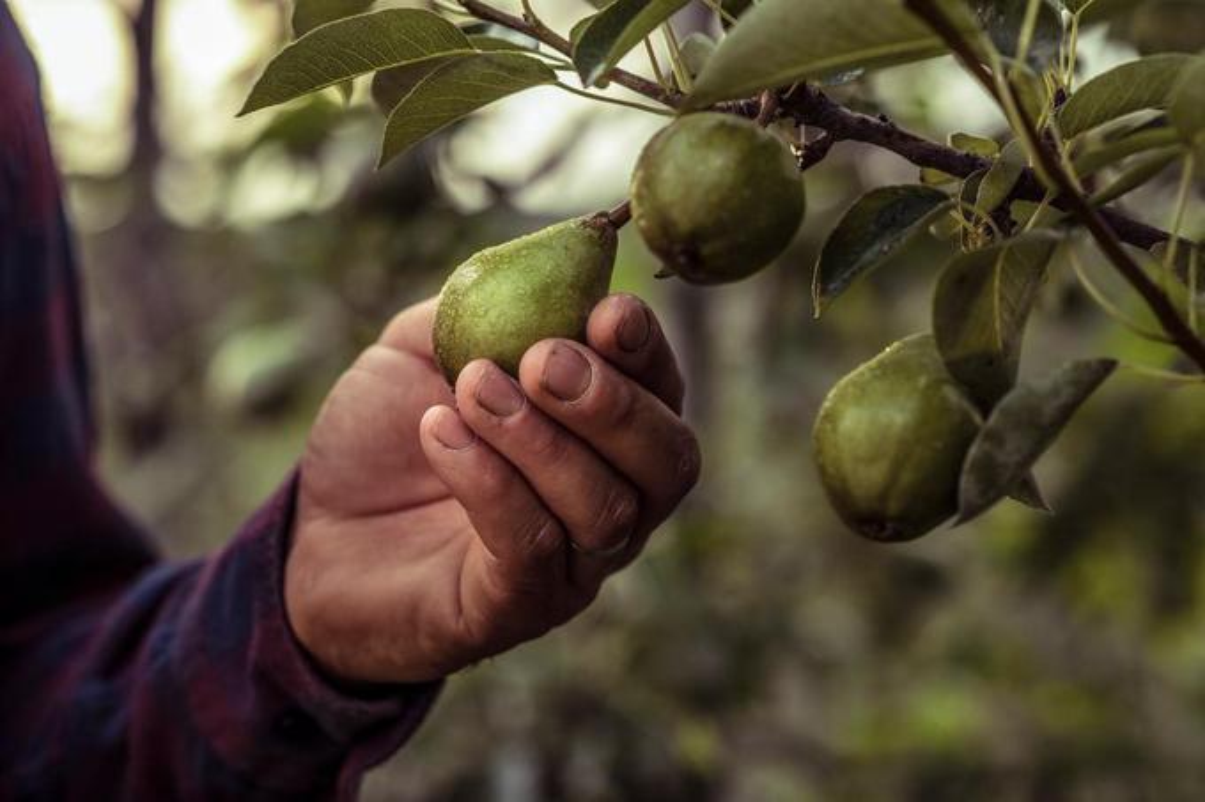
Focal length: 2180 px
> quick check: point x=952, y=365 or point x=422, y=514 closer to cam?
point x=952, y=365
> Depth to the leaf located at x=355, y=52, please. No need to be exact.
51 centimeters
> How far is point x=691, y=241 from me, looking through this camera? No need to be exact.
45 centimeters
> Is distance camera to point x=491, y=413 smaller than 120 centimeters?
yes
